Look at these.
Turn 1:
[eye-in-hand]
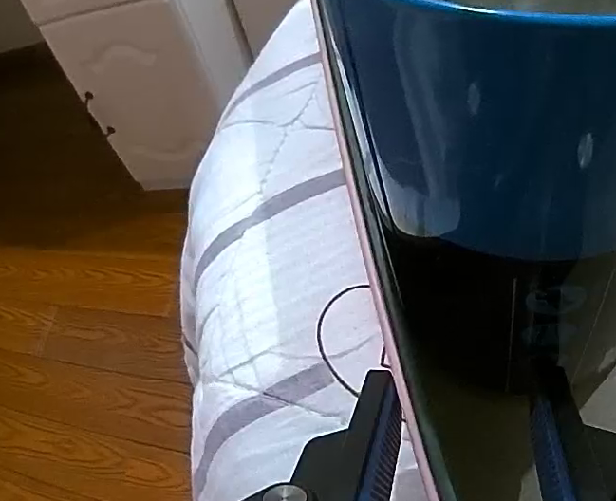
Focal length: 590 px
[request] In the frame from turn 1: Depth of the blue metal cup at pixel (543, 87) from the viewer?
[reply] Its depth is about 0.057 m.
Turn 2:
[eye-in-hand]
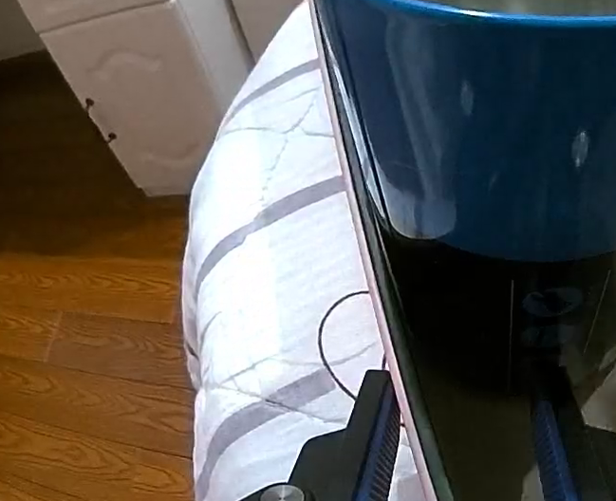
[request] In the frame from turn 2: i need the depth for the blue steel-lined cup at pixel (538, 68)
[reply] Close to 0.055 m.
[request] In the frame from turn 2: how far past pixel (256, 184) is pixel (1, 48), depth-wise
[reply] Depth difference is 1.549 m.
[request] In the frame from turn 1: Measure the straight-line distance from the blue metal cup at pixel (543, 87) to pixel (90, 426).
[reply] About 1.068 m, straight-line.
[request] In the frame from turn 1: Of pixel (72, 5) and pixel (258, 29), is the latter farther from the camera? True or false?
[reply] True.
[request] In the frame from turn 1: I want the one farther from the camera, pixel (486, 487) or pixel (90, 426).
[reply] Pixel (90, 426) sits farther back.
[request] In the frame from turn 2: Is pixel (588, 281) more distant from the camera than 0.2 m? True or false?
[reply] False.
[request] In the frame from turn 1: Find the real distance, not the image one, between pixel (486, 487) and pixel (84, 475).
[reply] About 0.980 m.
